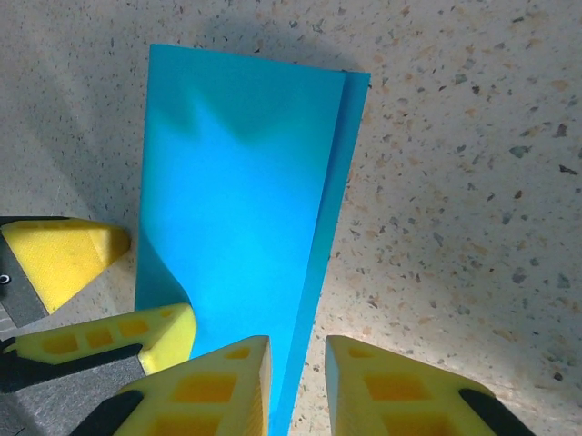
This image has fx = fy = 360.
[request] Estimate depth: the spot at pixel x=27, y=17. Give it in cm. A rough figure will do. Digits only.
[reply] 31
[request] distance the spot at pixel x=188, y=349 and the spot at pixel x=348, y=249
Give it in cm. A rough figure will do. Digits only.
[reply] 8
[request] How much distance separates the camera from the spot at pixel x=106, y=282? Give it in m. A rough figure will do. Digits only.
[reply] 0.25
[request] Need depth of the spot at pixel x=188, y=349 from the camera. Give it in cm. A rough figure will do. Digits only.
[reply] 15
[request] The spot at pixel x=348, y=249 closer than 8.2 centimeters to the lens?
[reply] No.
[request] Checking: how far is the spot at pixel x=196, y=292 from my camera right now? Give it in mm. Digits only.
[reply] 155
